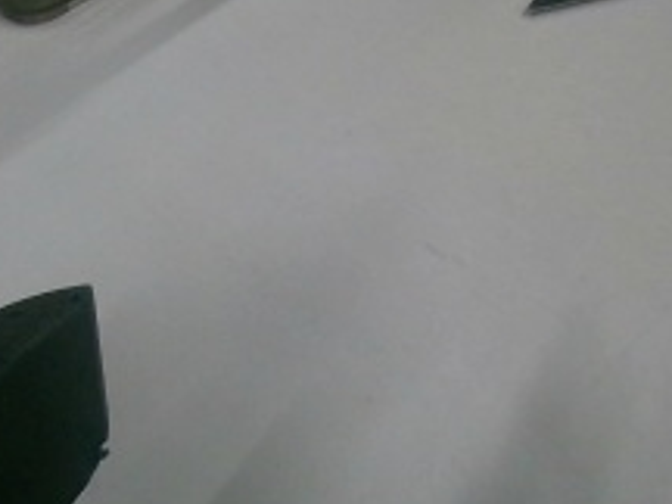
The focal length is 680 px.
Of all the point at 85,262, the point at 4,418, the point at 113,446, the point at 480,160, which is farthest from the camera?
the point at 480,160

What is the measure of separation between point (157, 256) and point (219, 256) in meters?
0.014

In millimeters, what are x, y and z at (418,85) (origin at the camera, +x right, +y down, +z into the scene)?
(24, -49, 199)

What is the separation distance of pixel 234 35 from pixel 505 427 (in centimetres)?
13.9

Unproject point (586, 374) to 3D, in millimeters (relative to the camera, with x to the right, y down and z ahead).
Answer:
(55, 27, 145)

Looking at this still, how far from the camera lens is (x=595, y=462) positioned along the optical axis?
0.436 feet

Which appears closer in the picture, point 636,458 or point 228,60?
point 636,458

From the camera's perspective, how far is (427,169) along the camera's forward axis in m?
0.179

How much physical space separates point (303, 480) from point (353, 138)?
3.69 inches

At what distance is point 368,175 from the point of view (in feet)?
0.576

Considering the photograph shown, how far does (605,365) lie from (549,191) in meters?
0.052

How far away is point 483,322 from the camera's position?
151mm

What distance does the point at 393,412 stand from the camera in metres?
0.136

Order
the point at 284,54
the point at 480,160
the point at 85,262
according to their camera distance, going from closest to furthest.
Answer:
the point at 85,262, the point at 480,160, the point at 284,54

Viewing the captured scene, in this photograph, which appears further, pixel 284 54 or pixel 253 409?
pixel 284 54

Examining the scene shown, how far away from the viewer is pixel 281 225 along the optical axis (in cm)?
16.3

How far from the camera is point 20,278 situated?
0.488 feet

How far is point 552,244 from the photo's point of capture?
0.166 meters

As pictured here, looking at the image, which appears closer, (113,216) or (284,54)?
(113,216)

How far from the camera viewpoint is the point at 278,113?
0.614 ft

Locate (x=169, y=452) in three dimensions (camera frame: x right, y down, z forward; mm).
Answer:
(-31, 38, 128)

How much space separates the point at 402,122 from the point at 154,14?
0.085 meters
